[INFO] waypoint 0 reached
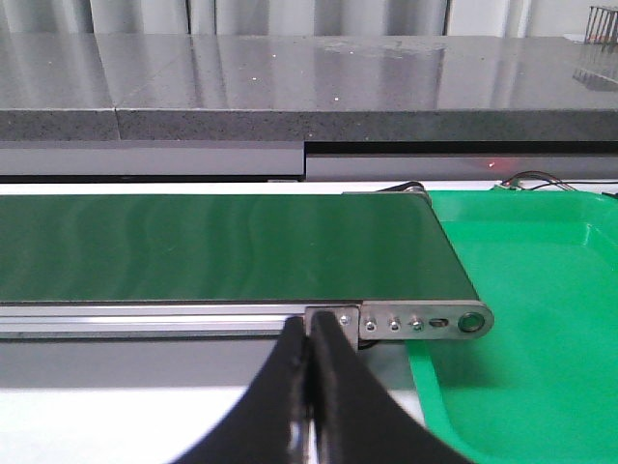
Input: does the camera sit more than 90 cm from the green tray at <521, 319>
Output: no
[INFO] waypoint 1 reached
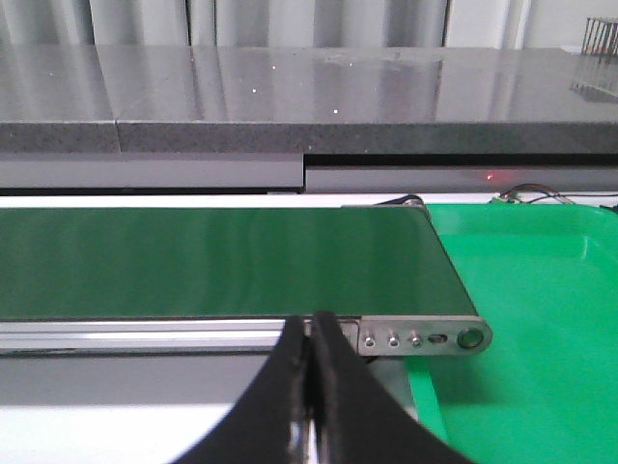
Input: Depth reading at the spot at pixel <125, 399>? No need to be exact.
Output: 32 cm
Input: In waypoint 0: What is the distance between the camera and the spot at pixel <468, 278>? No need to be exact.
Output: 31 cm
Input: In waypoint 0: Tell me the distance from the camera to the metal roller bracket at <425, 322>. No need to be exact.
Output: 29 cm
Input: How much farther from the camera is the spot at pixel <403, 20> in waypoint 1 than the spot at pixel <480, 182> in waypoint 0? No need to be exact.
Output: 48 cm
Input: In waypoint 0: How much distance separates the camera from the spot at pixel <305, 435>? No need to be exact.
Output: 7 cm
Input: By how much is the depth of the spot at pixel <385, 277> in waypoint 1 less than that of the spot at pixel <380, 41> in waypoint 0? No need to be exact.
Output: 68 cm
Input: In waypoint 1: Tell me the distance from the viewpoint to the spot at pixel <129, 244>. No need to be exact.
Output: 37 cm
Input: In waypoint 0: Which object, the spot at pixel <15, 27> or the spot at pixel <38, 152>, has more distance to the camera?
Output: the spot at pixel <15, 27>
